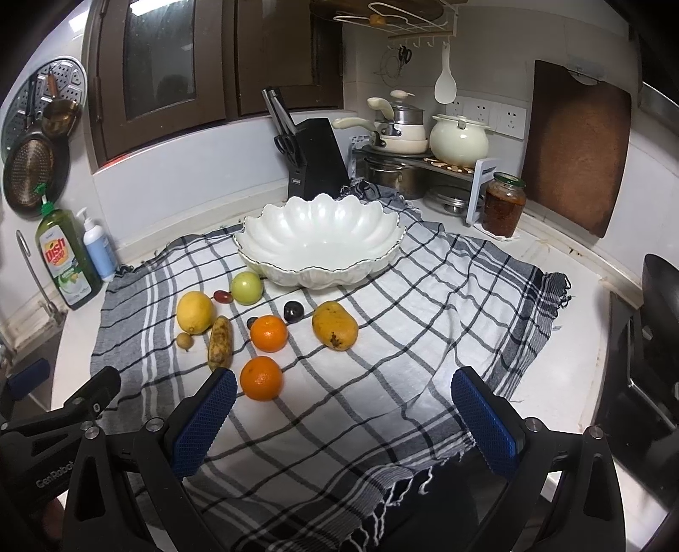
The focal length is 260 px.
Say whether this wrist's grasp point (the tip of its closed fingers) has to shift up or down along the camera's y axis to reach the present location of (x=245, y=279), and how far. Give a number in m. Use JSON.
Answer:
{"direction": "up", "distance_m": 0.055}

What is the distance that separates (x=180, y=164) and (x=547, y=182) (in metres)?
0.901

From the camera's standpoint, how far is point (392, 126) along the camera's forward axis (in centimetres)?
59.0

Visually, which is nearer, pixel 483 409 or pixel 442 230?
pixel 483 409

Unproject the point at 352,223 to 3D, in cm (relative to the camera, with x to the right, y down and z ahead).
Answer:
(1.8, -13.9, 52.2)

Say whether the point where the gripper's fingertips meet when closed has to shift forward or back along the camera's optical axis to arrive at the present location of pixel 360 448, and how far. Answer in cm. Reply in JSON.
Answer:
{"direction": "forward", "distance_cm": 8.9}

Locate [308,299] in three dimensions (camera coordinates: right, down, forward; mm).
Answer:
(-50, 10, 382)

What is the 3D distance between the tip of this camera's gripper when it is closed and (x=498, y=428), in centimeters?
8.1

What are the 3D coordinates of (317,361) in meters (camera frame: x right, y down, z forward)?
(-0.030, 0.080, 0.297)

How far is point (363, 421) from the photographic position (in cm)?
24.0

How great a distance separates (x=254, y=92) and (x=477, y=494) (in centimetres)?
91.1

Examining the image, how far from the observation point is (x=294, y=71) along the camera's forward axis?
0.564 metres

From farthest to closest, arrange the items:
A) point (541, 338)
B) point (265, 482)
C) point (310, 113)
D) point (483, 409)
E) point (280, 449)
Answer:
point (310, 113) > point (541, 338) > point (280, 449) > point (265, 482) > point (483, 409)

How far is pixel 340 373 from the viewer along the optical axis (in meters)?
0.283

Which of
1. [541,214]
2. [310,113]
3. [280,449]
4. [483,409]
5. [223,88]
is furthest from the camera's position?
[310,113]

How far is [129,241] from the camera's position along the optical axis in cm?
48.6

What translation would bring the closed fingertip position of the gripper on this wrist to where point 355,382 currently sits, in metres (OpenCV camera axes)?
(0.013, 0.062, 0.144)

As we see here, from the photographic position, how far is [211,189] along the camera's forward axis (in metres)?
0.577

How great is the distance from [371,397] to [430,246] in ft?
1.108

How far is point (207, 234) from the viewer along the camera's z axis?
555 mm

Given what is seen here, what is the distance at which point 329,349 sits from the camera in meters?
0.311

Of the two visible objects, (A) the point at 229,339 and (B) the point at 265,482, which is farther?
(A) the point at 229,339

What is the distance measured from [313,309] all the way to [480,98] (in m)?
0.714

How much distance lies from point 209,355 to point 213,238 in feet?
1.187

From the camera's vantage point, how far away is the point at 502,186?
1.572 feet

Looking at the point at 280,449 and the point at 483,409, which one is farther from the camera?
the point at 280,449

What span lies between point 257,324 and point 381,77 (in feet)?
2.752
